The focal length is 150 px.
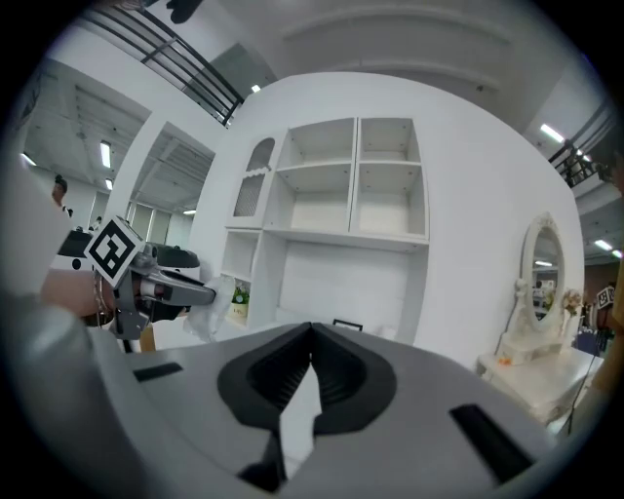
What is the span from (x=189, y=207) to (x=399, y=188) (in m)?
5.708

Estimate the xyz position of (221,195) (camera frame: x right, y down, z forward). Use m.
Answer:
(-0.904, -0.536, 1.227)

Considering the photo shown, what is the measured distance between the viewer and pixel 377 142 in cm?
69.5

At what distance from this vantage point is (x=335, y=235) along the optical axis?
552 millimetres

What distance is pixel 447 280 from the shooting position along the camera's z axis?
565 millimetres

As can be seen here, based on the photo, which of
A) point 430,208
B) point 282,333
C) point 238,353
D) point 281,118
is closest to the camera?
point 238,353

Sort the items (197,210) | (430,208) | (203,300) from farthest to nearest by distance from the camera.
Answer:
(197,210) → (430,208) → (203,300)

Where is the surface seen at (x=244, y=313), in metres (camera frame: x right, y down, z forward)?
(-0.393, 0.345, 0.728)

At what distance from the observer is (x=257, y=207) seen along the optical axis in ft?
2.238

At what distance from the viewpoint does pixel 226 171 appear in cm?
127.6

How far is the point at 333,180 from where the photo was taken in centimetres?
71.4

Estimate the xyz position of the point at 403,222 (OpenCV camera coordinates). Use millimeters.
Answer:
(448, -144, 678)

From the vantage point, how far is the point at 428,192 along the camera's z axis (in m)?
0.443

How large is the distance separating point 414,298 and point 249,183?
978 mm

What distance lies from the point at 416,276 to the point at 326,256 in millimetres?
453

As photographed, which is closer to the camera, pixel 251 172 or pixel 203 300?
pixel 203 300

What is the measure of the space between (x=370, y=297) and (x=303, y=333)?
26.91 inches

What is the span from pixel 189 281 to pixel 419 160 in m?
0.818

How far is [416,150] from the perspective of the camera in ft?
1.625

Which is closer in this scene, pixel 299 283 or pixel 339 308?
pixel 339 308

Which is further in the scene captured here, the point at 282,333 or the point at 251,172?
the point at 251,172

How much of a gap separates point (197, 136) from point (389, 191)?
2.208 meters

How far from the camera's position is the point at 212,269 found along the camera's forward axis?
113.4 centimetres
